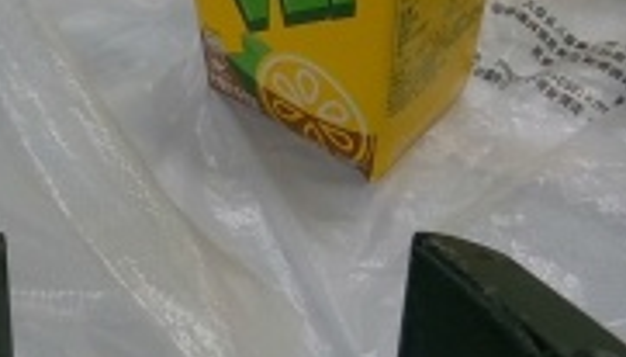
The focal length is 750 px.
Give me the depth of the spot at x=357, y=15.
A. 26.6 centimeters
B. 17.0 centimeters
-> B. 17.0 centimeters
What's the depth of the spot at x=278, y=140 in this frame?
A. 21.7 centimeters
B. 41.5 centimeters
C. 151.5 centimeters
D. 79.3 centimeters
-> A. 21.7 centimeters
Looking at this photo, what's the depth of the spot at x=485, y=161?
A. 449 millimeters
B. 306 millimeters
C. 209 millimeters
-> C. 209 millimeters
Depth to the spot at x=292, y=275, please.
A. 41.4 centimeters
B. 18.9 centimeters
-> B. 18.9 centimeters
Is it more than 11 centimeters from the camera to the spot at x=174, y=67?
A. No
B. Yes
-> B. Yes
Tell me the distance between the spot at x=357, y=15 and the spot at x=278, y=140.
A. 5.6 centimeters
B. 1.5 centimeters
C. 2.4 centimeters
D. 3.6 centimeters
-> A. 5.6 centimeters
